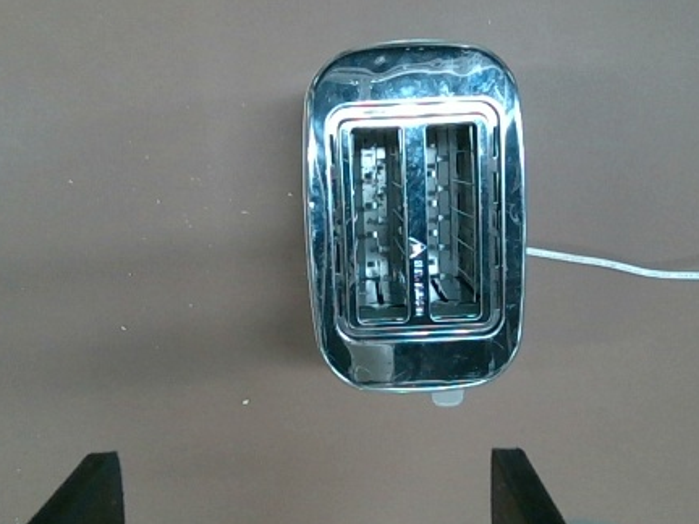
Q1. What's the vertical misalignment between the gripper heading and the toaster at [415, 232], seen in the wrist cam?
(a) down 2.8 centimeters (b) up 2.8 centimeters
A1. b

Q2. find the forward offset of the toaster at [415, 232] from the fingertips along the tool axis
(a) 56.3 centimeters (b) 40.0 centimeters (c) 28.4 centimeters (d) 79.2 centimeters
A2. c

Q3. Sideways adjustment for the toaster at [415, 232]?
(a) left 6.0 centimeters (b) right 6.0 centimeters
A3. b

